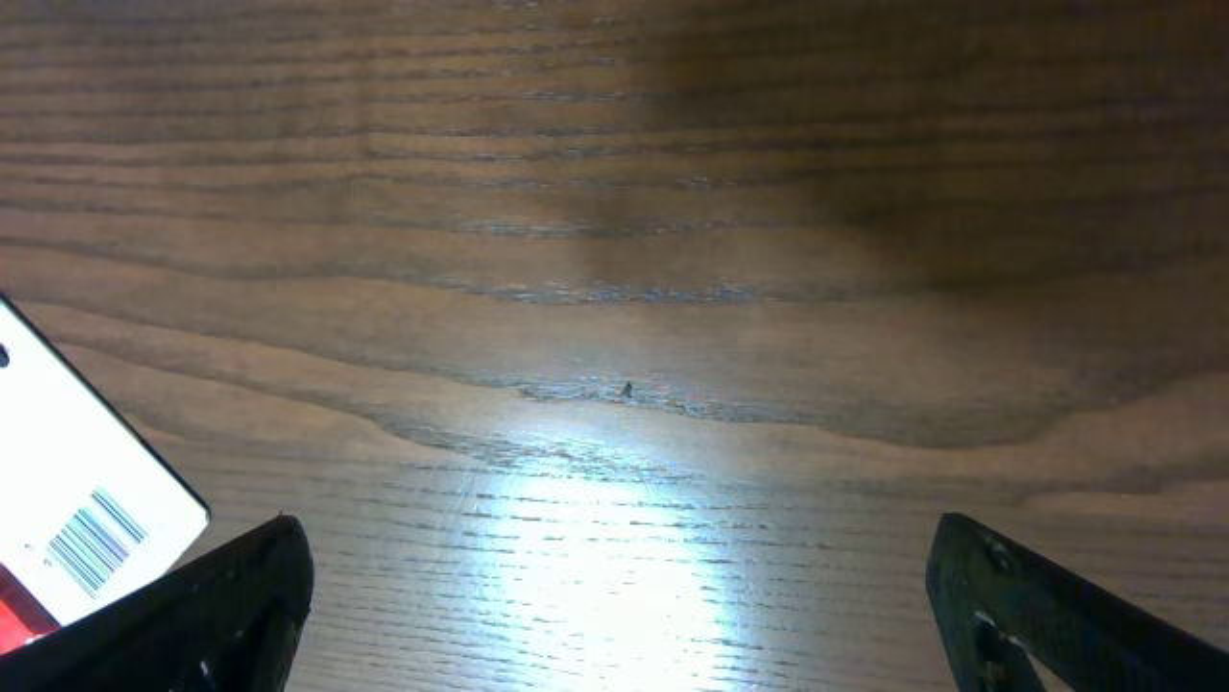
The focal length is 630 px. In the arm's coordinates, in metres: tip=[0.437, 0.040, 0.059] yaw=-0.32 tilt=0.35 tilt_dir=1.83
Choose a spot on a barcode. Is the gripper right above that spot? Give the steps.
Barcode: pixel (91, 546)
Where the gripper would land: (660, 441)
Error right in the picture: about -0.185 m
Error up in the picture: about -0.046 m
Picture right, in the arm's axes = (cos(yaw), sin(yaw)) = (cos(-0.32), sin(-0.32)) = (0.949, -0.315)
Picture up, in the arm's axes = (-sin(yaw), cos(yaw)) = (0.315, 0.949)
Move = error right * picture right + error up * picture up = -0.185 * (0.949, -0.315) + (-0.046) * (0.315, 0.949) = (-0.190, 0.015) m
Target = tip + move = (0.437, 0.040) + (-0.190, 0.015) = (0.247, 0.055) m
Distance to move = sqrt((-0.190)^2 + 0.015^2) = 0.191 m
Lined up (within 0.02 m)? 0.191 >= 0.02, so no
